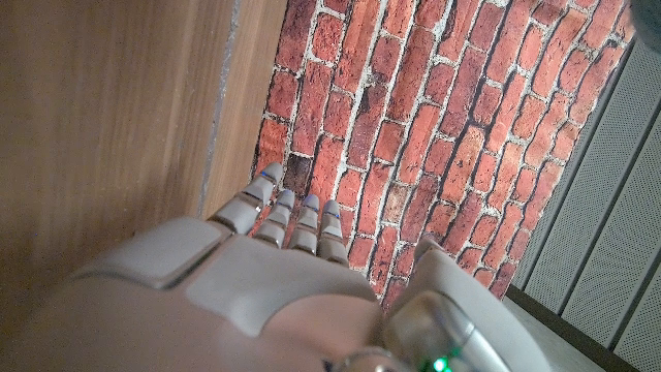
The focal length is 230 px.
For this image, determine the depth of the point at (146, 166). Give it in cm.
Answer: 15.9 cm
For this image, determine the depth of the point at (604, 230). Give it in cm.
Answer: 105.4 cm
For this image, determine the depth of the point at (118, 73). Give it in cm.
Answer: 11.8 cm
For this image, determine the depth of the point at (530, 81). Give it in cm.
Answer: 57.4 cm
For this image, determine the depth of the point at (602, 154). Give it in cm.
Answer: 110.5 cm
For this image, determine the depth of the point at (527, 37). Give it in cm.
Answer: 54.7 cm
